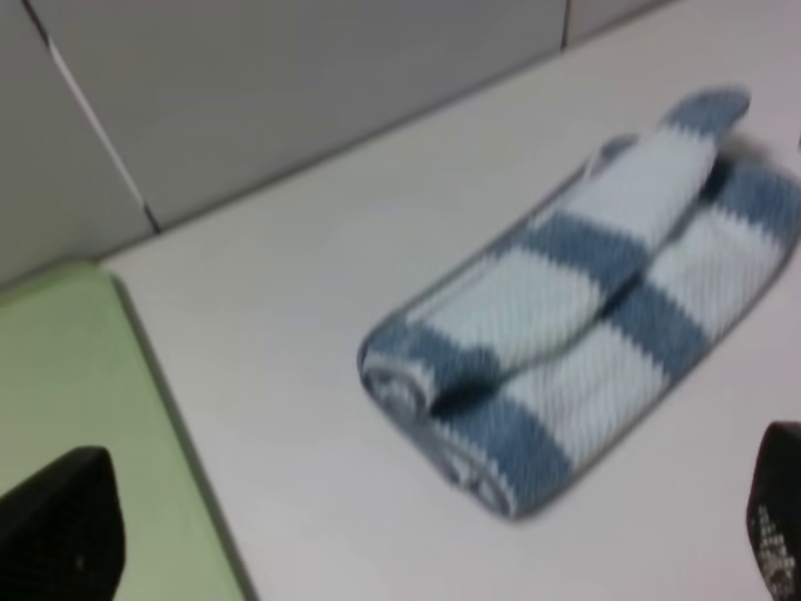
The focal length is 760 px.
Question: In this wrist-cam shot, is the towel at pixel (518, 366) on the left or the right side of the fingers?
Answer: It's right for the towel at pixel (518, 366).

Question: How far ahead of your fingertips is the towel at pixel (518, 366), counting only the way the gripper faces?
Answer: 310 mm or so.

